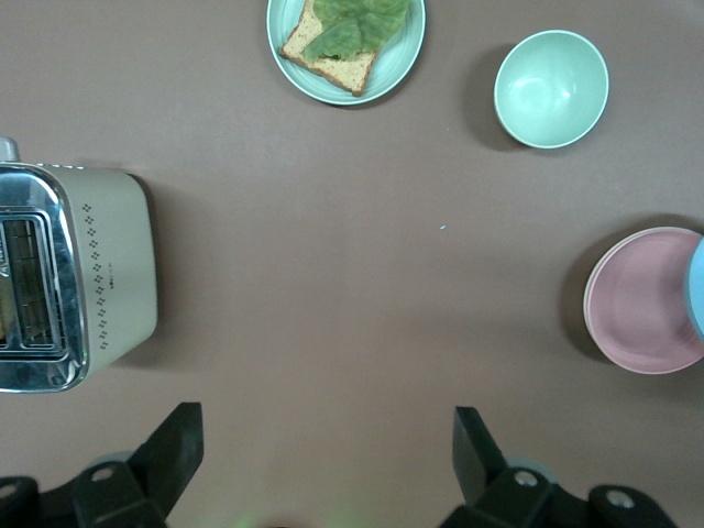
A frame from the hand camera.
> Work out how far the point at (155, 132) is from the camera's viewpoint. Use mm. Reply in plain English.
Looks like 588 millimetres.
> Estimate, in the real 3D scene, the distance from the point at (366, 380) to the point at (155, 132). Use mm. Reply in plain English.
Somewhere around 465 millimetres.
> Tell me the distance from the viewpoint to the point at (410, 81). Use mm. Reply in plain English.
Around 564 millimetres.
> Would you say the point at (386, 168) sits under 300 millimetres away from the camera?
Nope.
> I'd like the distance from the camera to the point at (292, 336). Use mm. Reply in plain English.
I'd estimate 631 millimetres.
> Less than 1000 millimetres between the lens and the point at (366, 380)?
Yep.
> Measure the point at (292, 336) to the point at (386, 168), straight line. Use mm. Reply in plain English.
Straight line: 277 millimetres.
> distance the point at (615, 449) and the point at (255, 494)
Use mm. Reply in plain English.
~563 millimetres
